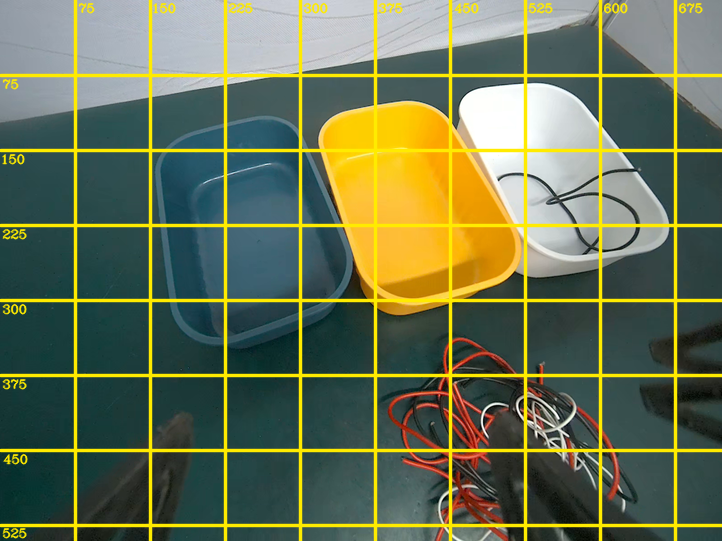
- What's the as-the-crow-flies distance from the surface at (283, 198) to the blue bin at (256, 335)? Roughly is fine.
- 19 centimetres
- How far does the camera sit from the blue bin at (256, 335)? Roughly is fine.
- 24 centimetres
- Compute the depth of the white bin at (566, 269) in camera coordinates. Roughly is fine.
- 33 centimetres
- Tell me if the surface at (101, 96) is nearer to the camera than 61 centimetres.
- Yep
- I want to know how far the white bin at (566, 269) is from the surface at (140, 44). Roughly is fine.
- 59 centimetres
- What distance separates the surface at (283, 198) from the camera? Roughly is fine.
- 38 centimetres
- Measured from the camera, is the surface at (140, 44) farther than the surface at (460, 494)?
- Yep
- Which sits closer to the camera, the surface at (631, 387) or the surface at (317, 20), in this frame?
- The surface at (631, 387)
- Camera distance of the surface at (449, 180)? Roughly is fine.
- 38 centimetres
